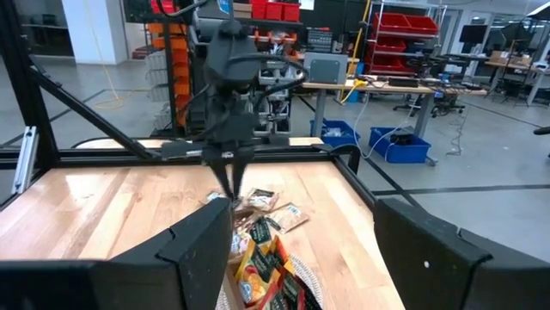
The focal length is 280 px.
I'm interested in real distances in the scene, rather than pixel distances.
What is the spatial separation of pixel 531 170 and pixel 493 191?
819mm

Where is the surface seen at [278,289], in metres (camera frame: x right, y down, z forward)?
(0.001, 0.155, 0.322)

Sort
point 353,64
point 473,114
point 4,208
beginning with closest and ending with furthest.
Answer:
1. point 4,208
2. point 353,64
3. point 473,114

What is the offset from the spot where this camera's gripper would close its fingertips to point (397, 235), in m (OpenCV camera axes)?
(0.027, 0.006, -0.023)

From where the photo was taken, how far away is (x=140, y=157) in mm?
692

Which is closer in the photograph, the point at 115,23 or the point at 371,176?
the point at 371,176

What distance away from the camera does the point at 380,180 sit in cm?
234.1

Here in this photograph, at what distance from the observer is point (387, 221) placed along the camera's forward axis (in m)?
0.093

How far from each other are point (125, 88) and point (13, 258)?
4.319 metres

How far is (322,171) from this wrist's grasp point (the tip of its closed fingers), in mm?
639

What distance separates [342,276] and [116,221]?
1.353ft

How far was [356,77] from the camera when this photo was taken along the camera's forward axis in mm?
2504

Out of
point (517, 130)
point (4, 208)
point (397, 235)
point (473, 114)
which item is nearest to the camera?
point (397, 235)

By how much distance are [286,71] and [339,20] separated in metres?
2.425

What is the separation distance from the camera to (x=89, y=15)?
4544 millimetres

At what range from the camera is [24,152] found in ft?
1.960

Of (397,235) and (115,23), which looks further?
(115,23)

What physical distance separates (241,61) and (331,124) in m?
2.787

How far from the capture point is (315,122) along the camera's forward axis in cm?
269.2

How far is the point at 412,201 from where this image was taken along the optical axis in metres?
2.073

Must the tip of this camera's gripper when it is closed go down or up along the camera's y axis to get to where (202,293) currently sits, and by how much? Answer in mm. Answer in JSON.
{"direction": "down", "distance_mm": 18}

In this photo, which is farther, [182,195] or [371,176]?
[371,176]

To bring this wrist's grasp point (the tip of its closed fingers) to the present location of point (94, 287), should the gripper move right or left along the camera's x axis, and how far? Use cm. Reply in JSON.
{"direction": "left", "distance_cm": 3.5}

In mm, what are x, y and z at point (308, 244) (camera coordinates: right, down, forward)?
(56, 154, 489)

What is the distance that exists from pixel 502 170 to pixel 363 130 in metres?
1.376

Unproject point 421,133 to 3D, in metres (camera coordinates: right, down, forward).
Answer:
(1.504, -0.241, 2.884)

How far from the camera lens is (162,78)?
8.418ft
